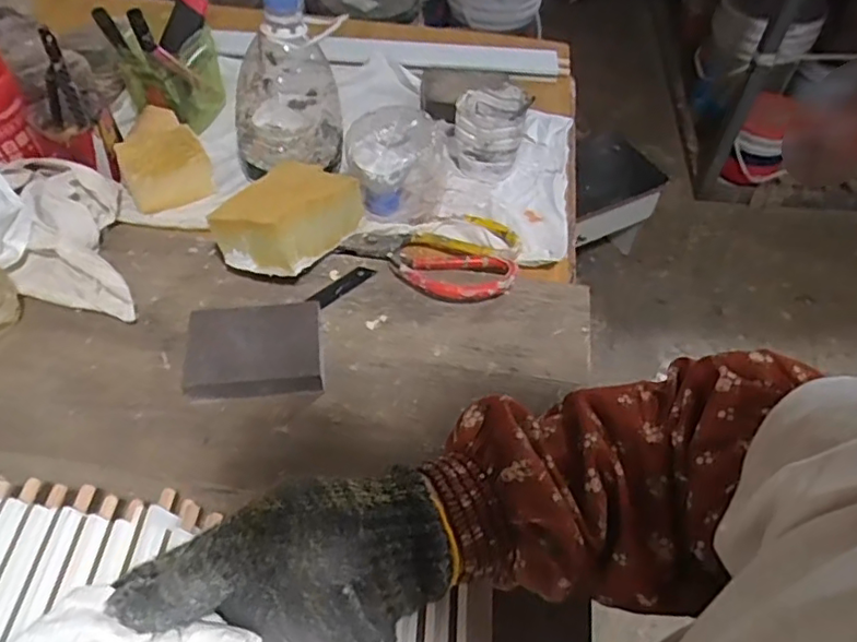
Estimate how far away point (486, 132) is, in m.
0.60
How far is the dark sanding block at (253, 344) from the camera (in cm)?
48.1
